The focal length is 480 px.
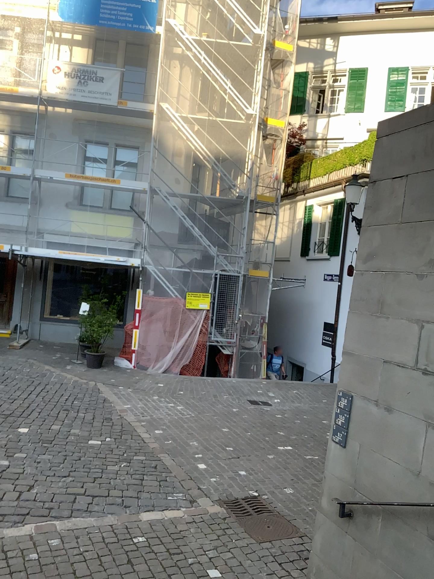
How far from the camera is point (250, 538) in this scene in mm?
4359

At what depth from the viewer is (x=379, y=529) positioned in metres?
2.87

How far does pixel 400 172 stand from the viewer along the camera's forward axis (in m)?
3.06

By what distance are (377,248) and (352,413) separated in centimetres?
111

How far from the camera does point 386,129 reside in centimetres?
318

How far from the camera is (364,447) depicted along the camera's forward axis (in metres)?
3.08

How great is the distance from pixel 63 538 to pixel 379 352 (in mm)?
3073

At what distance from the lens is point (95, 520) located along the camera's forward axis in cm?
443

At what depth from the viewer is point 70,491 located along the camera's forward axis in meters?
4.90

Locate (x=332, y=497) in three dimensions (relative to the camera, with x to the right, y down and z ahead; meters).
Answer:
(0.80, 1.47, 3.32)

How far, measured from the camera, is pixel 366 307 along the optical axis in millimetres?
3213

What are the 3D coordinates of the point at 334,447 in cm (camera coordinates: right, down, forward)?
(83, 115, 337)

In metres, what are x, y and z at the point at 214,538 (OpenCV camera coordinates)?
(-0.01, 2.27, 4.30)

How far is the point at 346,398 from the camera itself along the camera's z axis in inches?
130
